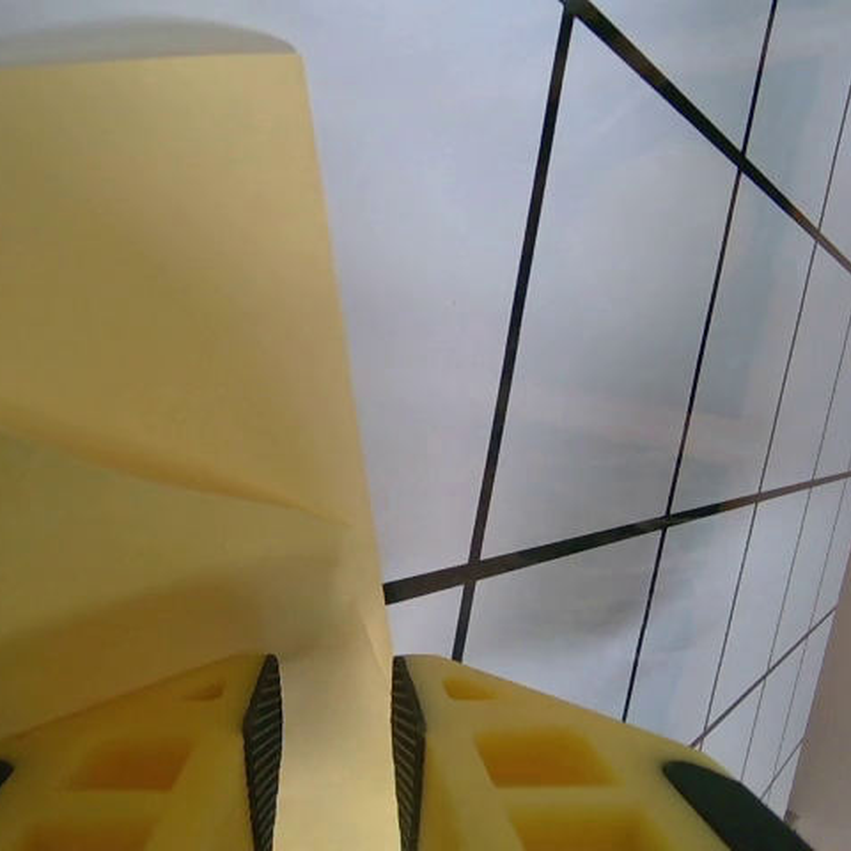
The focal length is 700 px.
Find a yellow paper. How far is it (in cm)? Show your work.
Location: (62, 460)
Edges: (52, 68), (77, 708)
Apparent size = sqrt((77 - 52)**2 + (708 - 68)**2) = 640 px
True size ~ 6.3 cm
Depth = focal length * true size / apparent size = 700 * 6.3 / 640 = 6.9 cm
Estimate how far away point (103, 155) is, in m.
0.066
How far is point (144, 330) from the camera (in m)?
0.072
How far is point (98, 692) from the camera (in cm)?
7.5
